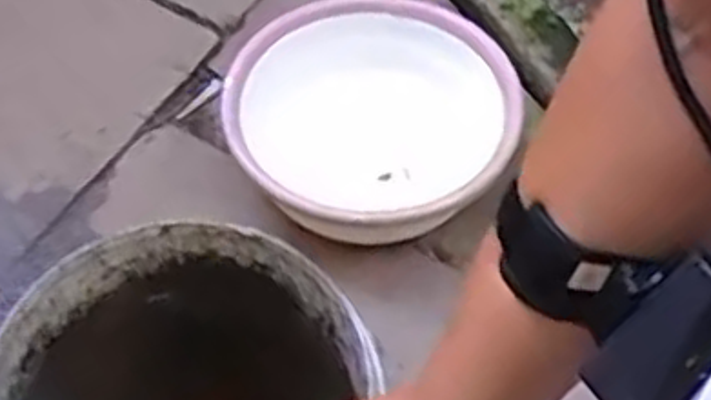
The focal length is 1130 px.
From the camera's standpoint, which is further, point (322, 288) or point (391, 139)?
point (391, 139)

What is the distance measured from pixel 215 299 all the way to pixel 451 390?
57.0cm

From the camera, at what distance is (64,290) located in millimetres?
919

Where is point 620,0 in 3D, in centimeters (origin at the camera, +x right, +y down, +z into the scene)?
(9.9, -7.5, 43.4)

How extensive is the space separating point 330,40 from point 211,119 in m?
0.20

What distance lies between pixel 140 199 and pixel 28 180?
0.488ft

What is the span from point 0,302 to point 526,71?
2.374 feet

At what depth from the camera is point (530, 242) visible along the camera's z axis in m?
0.46

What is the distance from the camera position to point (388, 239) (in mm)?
1353

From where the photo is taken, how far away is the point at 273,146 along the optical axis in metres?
1.41

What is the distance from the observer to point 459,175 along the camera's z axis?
1.46 metres

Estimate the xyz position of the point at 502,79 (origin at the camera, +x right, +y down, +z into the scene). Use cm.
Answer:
(18.4, -15.3, 144.7)

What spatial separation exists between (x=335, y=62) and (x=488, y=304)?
0.98 m

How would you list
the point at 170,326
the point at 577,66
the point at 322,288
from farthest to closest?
1. the point at 170,326
2. the point at 322,288
3. the point at 577,66

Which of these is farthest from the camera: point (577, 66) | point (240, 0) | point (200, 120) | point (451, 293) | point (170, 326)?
point (240, 0)

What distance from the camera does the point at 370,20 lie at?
1.46 meters

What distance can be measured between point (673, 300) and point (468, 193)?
2.761 ft

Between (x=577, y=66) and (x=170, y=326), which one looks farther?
(x=170, y=326)

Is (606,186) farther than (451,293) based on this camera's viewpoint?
No

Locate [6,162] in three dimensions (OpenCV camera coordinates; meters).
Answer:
(-0.455, -0.047, 1.432)

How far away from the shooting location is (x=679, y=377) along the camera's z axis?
0.44 m

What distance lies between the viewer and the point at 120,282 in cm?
95.9

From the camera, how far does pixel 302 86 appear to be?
4.681 ft
